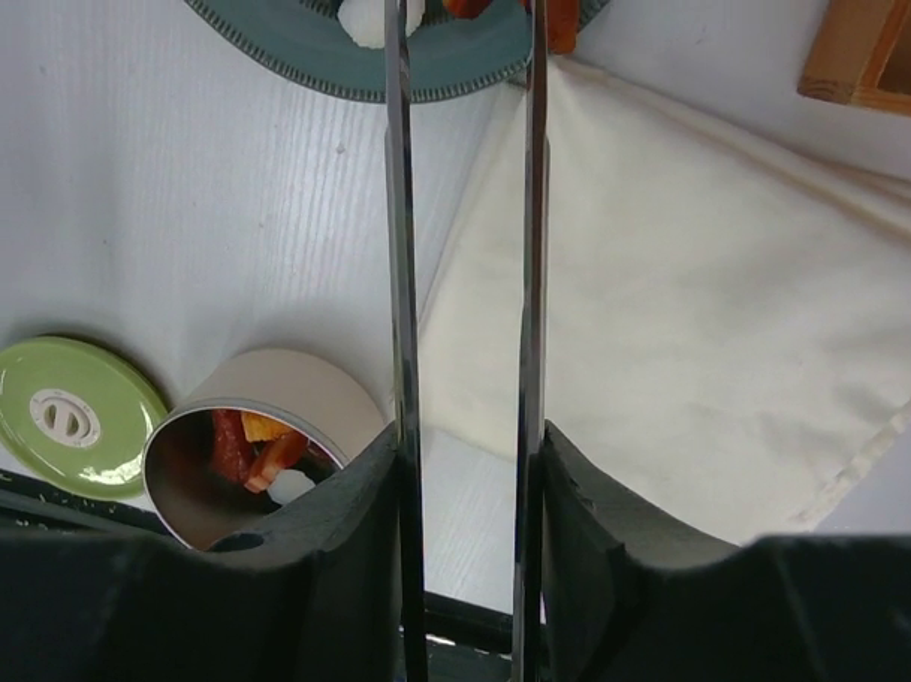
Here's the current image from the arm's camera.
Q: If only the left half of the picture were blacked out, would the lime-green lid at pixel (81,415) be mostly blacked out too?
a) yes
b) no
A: a) yes
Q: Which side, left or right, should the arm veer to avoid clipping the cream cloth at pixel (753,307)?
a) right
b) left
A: b) left
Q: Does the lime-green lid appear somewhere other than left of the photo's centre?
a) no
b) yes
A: a) no
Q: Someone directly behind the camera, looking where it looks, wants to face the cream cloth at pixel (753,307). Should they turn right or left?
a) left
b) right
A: b) right
